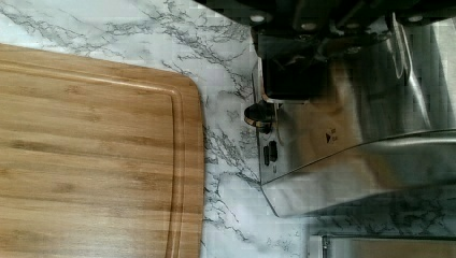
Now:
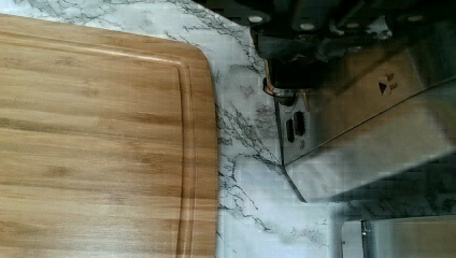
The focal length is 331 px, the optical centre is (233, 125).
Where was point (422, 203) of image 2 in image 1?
[385, 219]
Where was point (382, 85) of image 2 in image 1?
[328, 135]
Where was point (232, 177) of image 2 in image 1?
[217, 193]
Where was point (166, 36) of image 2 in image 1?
[162, 64]
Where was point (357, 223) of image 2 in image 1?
[319, 238]
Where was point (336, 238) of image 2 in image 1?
[305, 248]
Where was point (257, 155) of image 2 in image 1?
[239, 173]
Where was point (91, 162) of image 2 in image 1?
[94, 180]
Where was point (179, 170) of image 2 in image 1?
[169, 187]
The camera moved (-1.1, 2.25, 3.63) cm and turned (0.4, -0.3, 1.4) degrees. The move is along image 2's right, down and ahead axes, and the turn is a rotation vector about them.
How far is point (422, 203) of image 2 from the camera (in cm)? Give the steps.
Same point in image 1: (385, 219)
Lens distortion: small
Corrected for the turn = (385, 219) rotated by (-0.4, 0.3, -1.4) degrees = (390, 218)
Disparity in x = 390 - 422 = -32 px
Pixels from centre = 390 - 233 = 157 px
Depth = (focal length * move right - pixels from centre * move ahead) / disparity = (331 * (-1.1) - 157 * 3.63) / (-32) = (-364.1 - 569.91) / (-32) = -934.01 / (-32) = 29.2 cm
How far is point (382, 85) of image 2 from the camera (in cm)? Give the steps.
Same point in image 1: (328, 135)
Lens distortion: small
Corrected for the turn = (328, 135) rotated by (-0.4, 0.3, -1.4) degrees = (330, 135)
Disparity in x = 330 - 382 = -52 px
Pixels from centre = 330 - 233 = 97 px
Depth = (focal length * move right - pixels from centre * move ahead) / disparity = (331 * (-1.1) - 97 * 3.63) / (-52) = (-364.1 - 352.11) / (-52) = -716.21 / (-52) = 13.8 cm
